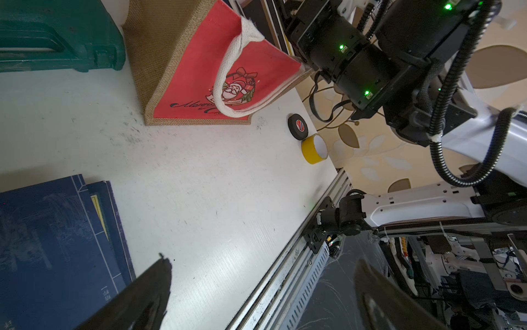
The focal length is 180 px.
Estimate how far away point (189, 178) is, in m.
0.352
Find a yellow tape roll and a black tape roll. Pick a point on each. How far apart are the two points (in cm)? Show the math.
Yellow tape roll: pixel (313, 148), depth ≈ 59.7 cm
Black tape roll: pixel (297, 126), depth ≈ 62.5 cm
Difference across the image ≈ 8.4 cm
Depth difference = 62.5 − 59.7 = 2.8 cm
Total distance = √(difference across the image² + depth difference²) = √(8.4² + 2.8²) = 8.9 cm
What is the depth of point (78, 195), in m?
0.206
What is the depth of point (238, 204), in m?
0.403
